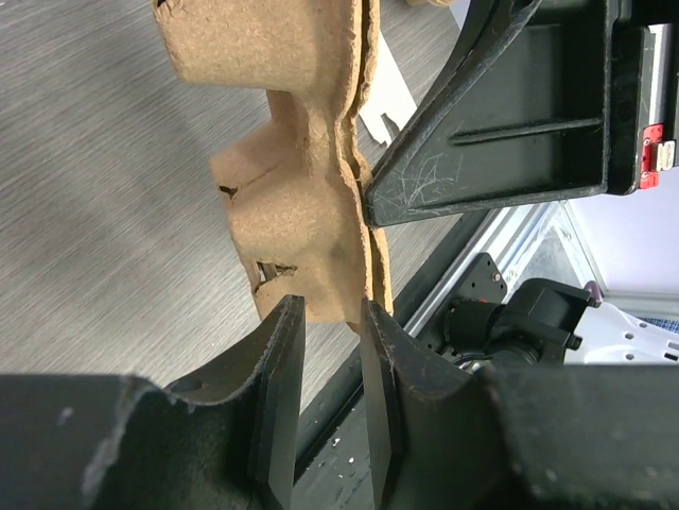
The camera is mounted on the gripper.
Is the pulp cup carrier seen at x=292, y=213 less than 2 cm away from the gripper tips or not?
No
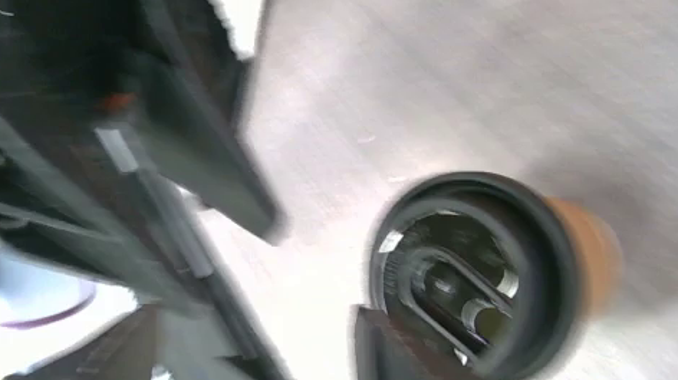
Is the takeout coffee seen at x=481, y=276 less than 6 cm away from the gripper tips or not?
No
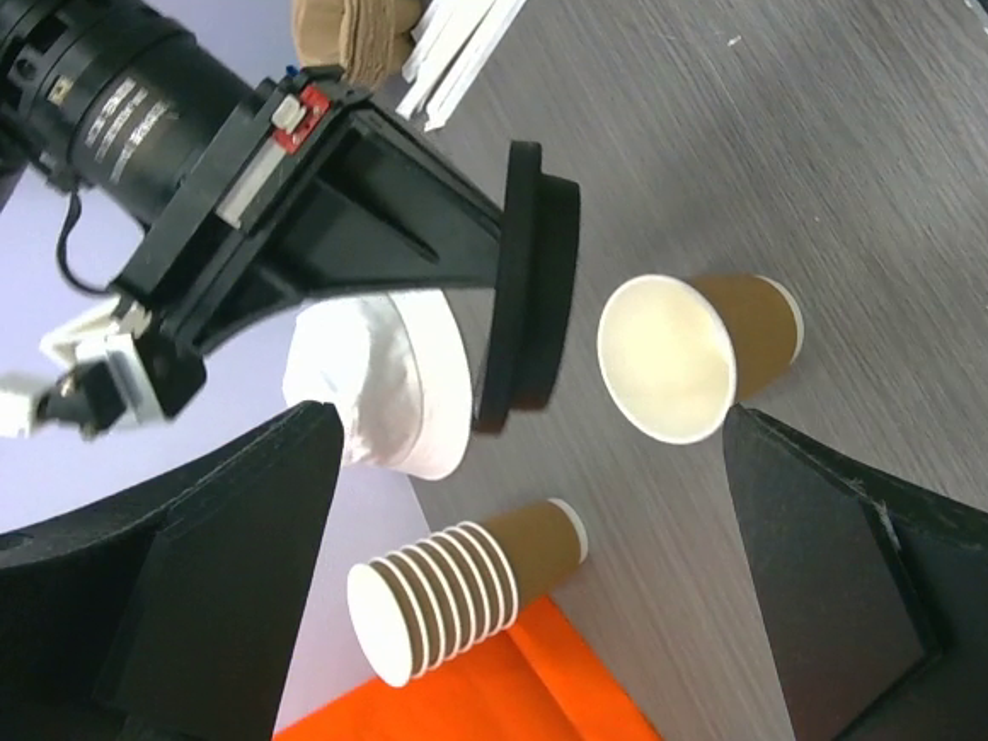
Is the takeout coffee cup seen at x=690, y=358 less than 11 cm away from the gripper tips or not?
No
